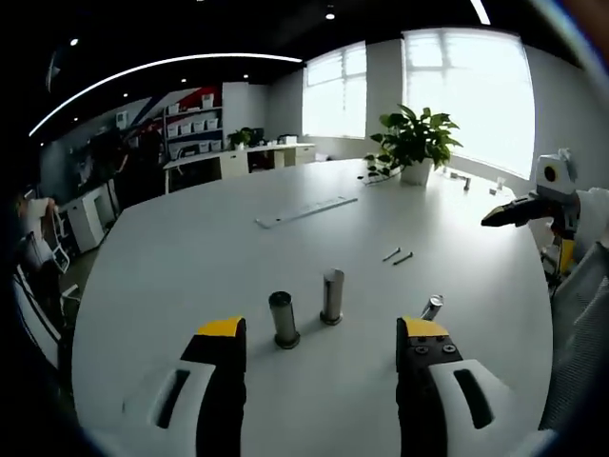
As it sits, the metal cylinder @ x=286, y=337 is 6.4 centimetres tall.
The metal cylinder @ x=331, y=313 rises 6.4 centimetres from the table.
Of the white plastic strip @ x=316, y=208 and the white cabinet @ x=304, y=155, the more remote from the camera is the white cabinet.
